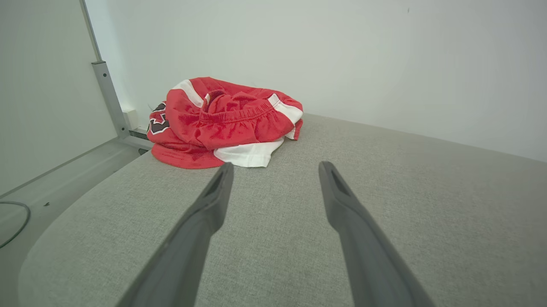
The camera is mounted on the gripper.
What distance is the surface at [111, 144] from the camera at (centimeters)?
Around 89.9 cm
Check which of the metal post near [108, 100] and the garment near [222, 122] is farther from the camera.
The metal post
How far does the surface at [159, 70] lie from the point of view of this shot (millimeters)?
Around 783 mm
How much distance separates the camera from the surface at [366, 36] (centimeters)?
Around 53.9 cm
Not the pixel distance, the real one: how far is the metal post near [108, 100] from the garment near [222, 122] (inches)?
Around 30.2 in
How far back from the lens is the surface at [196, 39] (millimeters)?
Around 678 mm
